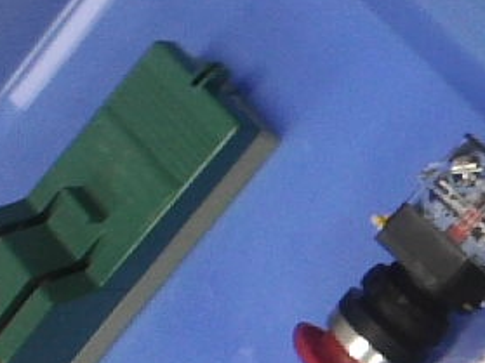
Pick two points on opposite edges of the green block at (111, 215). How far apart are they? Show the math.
Physical size ≈ 4.9 cm
Edges: (55, 160), (167, 271)
Apparent size = √((167 − 55)² + (271 − 160)²) = 158 px
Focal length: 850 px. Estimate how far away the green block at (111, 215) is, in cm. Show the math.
Depth = focal length × physical size / apparent size = 850 × 4.9 / 158 = 26.4 cm
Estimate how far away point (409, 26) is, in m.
0.247
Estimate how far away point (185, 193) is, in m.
0.255
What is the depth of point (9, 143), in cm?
31.3
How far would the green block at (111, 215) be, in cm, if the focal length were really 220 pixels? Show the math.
Depth = focal length × physical size / apparent size = 220 × 4.9 / 158 = 6.8 cm
